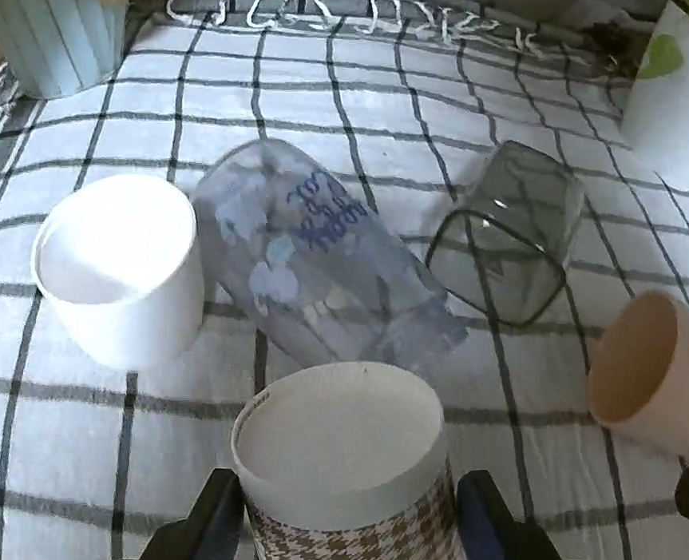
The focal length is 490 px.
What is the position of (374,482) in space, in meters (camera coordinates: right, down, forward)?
(0.006, 0.040, 0.091)

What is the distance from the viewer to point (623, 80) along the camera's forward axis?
452 mm

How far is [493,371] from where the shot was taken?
9.23 inches

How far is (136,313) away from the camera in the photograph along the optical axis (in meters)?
0.17

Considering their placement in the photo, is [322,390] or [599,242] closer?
[322,390]

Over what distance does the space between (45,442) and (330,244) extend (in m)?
0.15

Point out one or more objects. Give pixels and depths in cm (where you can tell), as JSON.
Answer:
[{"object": "smoky square glass", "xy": [508, 238]}, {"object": "white cup", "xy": [124, 270], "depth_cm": 19.4}, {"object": "checked cloth", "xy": [37, 422], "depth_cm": 18.4}, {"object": "sunflower pot", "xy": [61, 14], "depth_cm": 27.3}, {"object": "houndstooth paper cup", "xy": [364, 558], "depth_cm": 9.0}, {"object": "clear printed tumbler", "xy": [316, 254]}]

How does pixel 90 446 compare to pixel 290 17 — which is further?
pixel 290 17

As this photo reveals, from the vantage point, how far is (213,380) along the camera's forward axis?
0.21 m

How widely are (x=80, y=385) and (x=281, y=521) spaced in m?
0.15

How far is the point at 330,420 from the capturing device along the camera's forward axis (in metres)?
0.11

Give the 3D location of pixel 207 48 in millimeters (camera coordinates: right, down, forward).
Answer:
(-120, -210, 392)

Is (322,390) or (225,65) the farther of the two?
(225,65)

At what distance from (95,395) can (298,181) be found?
129 millimetres

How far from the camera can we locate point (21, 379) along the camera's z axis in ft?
0.64

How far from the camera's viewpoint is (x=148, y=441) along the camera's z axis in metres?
0.19

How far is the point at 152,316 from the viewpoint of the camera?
174mm

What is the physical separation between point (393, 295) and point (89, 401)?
0.14m
